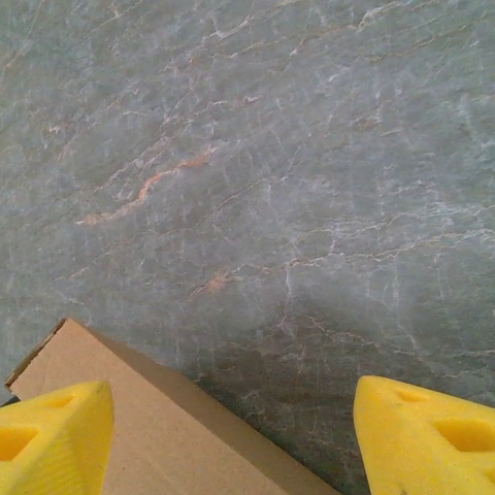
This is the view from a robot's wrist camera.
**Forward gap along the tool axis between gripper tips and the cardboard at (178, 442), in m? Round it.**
Around 0.03 m

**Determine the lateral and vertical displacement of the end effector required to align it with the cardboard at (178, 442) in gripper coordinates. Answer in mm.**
19 mm to the left; 57 mm down

